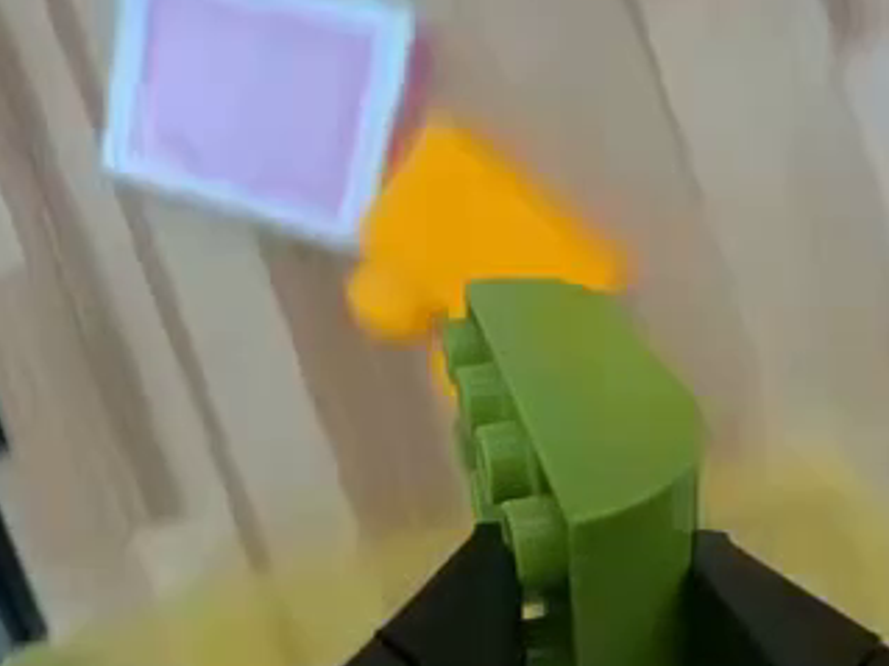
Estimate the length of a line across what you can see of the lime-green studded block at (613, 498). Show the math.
Real size: about 1.9 cm
Endpoints: (504, 525), (694, 480)
Apparent size = sqrt((694 - 504)^2 + (525 - 480)^2) = 195 px
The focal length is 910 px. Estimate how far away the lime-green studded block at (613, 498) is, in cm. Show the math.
Depth = focal length * real size / apparent size = 910 * 1.9 / 195 = 8.9 cm
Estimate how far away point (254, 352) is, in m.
0.293
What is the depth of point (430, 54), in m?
0.258
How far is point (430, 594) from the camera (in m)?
0.085
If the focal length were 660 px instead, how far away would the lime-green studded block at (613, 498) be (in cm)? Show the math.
Depth = focal length * real size / apparent size = 660 * 1.9 / 195 = 6.4 cm
